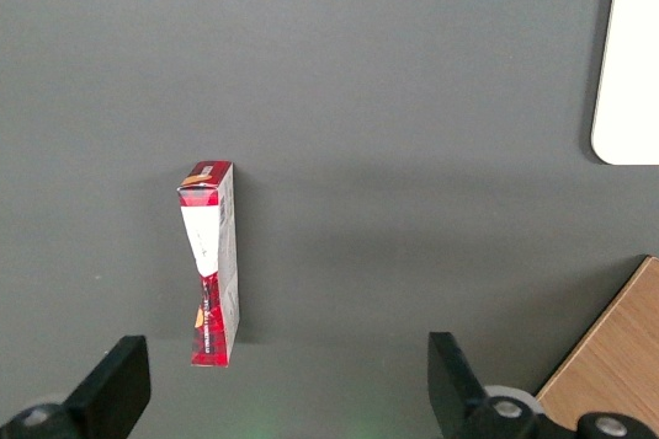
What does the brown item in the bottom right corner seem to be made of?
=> Wood, or a wood-look material
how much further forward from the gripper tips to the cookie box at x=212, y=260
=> 31.6 cm
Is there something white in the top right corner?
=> Yes, there is.
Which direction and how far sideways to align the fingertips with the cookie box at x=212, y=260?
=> 9.6 cm left
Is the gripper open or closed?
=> Open
